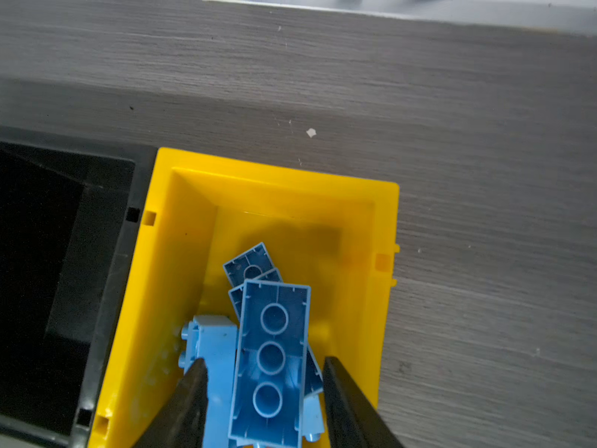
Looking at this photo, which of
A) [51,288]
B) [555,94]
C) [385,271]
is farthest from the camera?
[555,94]

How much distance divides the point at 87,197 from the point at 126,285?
14.0 cm

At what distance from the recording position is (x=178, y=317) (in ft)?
0.479

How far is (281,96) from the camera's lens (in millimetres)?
221

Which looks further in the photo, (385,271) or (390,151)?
(390,151)

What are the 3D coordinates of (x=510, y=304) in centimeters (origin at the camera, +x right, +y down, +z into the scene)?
(14.7, 5.2, 19.2)

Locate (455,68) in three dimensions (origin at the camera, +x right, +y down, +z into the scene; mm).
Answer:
(130, -122, 227)

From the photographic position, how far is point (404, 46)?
0.233 meters

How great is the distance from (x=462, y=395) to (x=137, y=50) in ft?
1.255

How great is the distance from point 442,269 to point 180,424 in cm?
19.1

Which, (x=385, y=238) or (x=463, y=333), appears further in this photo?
(x=463, y=333)

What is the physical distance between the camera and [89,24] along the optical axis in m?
0.239

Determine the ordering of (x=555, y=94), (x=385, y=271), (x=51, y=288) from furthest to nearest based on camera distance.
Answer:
(x=555, y=94), (x=51, y=288), (x=385, y=271)

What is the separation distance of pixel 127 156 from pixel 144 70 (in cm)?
16.1

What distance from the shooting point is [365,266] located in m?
0.124

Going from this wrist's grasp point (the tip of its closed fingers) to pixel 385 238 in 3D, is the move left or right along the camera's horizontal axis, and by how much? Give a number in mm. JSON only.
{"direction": "right", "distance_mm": 48}

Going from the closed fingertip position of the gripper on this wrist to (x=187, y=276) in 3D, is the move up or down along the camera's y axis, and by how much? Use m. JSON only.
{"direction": "up", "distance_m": 0.020}

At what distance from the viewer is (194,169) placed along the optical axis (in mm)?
120

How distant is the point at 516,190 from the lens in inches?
8.17

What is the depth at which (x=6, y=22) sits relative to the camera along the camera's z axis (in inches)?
9.53

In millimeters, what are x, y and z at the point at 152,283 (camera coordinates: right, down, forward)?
(-71, 27, 115)

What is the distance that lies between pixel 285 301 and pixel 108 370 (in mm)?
83

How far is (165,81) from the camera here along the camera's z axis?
0.225 metres

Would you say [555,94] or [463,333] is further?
[555,94]

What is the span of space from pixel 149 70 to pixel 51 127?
107 mm

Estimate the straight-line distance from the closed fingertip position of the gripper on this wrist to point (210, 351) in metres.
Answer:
0.042

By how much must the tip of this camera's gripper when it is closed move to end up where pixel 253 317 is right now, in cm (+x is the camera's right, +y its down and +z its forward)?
(-1.2, -1.0, 2.2)
